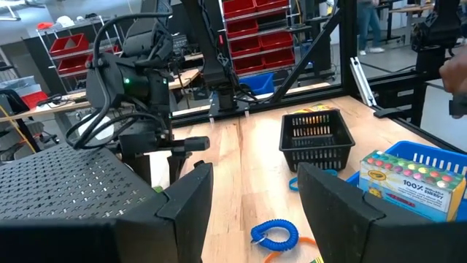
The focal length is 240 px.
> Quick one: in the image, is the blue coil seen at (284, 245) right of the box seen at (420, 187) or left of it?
left
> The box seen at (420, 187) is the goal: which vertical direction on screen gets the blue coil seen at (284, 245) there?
up
